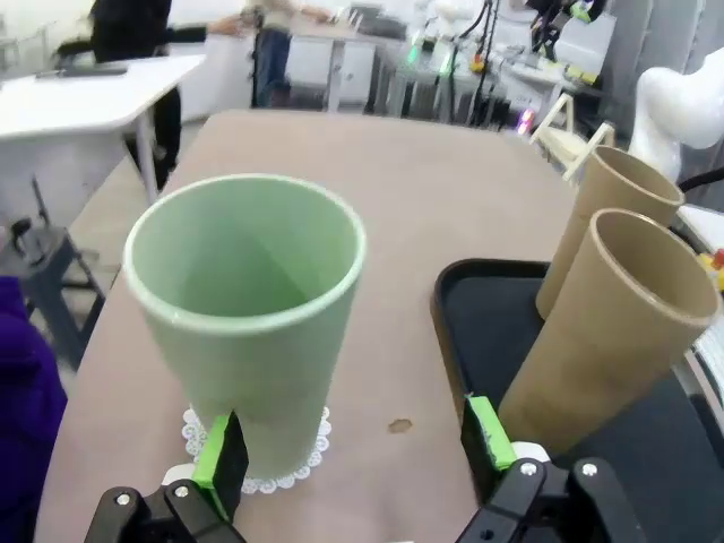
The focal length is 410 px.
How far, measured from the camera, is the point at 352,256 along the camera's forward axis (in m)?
0.151

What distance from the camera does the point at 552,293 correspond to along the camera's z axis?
1.091 feet

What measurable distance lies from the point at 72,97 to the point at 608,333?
1108mm

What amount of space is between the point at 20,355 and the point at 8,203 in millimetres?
2350

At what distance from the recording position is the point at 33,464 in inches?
10.86

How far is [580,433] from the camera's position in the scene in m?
0.210

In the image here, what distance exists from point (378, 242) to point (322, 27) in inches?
72.65

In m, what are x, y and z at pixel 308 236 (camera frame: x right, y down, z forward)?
(-0.023, -0.017, 0.180)

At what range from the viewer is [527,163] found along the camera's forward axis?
63.5 centimetres

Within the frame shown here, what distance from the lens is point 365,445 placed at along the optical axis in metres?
0.251

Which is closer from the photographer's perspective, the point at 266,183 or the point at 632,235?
the point at 266,183

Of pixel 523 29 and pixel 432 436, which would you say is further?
pixel 523 29

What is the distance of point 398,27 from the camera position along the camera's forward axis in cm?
174.0

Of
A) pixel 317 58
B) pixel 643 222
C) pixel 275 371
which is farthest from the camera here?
pixel 317 58

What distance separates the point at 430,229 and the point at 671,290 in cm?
27.7

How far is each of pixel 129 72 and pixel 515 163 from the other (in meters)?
1.017

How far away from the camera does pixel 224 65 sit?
2.572 meters

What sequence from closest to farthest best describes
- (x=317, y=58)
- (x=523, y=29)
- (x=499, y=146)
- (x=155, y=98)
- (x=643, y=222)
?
(x=643, y=222) → (x=499, y=146) → (x=155, y=98) → (x=523, y=29) → (x=317, y=58)

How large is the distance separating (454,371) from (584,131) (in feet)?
9.161

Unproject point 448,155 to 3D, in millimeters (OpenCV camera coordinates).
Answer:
(136, -185, 603)

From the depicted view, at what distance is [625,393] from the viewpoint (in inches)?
6.79

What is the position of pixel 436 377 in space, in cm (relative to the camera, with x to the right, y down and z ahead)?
(5.7, 7.6, 29.7)

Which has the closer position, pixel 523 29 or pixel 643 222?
pixel 643 222
